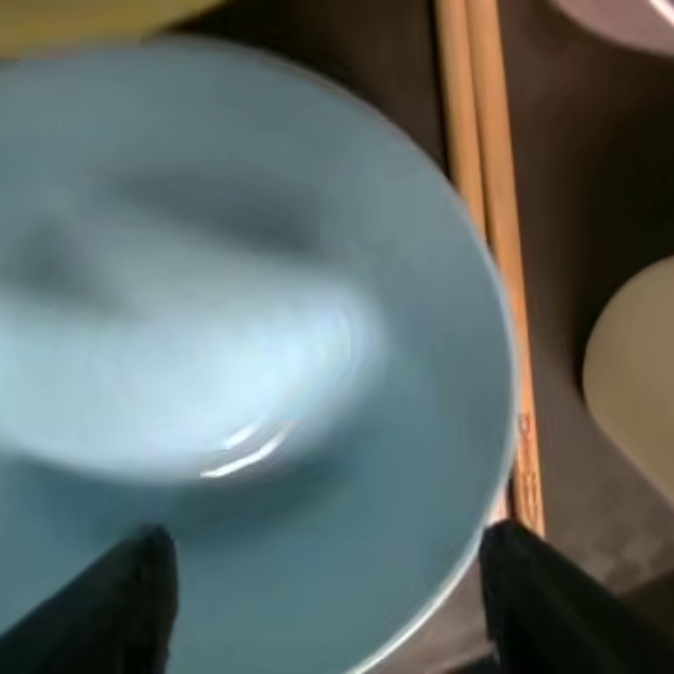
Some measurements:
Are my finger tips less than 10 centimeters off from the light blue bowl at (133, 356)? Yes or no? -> yes
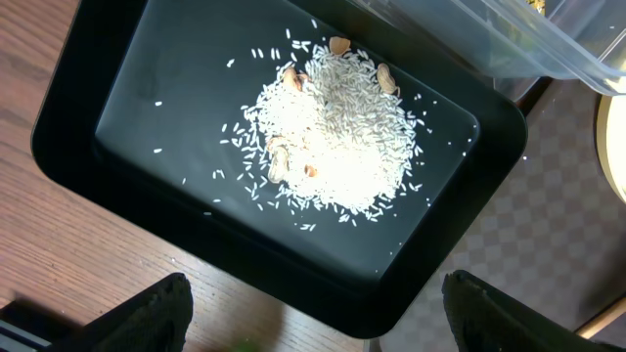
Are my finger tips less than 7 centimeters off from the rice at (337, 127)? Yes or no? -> no
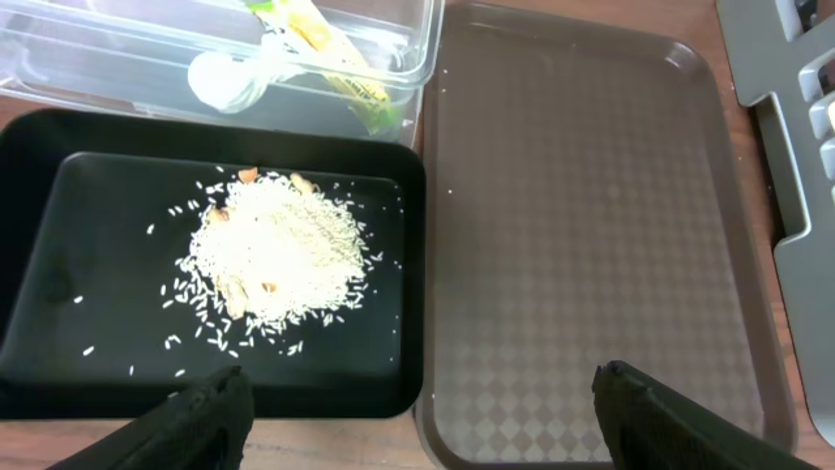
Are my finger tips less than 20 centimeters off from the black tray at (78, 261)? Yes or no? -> no
